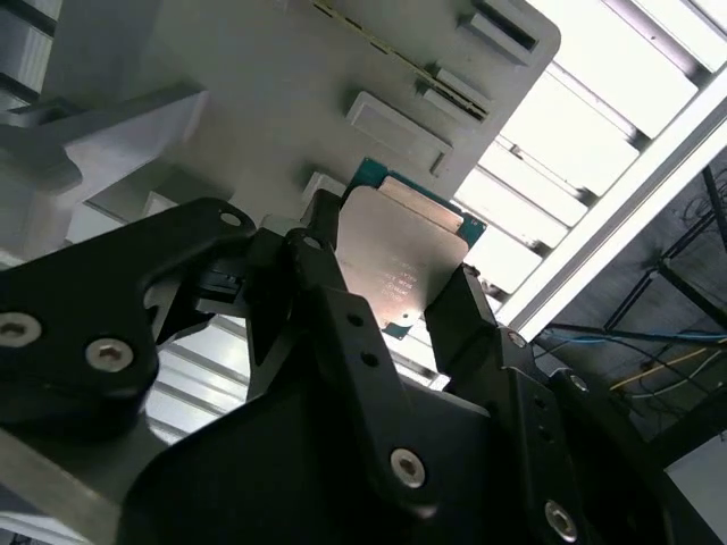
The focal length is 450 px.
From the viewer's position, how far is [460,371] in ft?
0.400

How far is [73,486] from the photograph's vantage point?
0.178 ft

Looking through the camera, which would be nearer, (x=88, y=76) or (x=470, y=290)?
(x=470, y=290)

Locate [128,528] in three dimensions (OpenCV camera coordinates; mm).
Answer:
(-26, 29, 51)

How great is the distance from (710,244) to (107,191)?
140.7 cm

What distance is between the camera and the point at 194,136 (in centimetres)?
24.2

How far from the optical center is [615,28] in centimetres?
22.1

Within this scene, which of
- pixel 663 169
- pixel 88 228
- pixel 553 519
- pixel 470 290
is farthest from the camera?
pixel 88 228

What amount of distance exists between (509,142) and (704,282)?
131.6cm

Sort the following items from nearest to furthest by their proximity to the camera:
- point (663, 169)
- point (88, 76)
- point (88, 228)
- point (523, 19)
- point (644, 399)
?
point (523, 19) < point (88, 76) < point (663, 169) < point (88, 228) < point (644, 399)

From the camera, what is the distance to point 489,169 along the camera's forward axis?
0.255 m

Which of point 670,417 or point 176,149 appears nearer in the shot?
point 176,149

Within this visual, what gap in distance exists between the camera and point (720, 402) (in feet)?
4.656

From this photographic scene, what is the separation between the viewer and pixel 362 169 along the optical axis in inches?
5.14

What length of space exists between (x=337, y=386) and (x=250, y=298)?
4.4 cm

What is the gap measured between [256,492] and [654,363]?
161.8 cm

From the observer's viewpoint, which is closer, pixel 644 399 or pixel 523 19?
pixel 523 19

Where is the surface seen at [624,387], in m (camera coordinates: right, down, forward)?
(0.835, 0.374, 1.417)

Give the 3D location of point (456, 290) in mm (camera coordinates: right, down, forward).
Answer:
(30, 6, 141)

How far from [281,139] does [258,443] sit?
204 mm

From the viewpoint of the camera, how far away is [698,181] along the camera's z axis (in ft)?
3.612

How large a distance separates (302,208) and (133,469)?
8.33 inches

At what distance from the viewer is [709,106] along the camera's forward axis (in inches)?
9.27
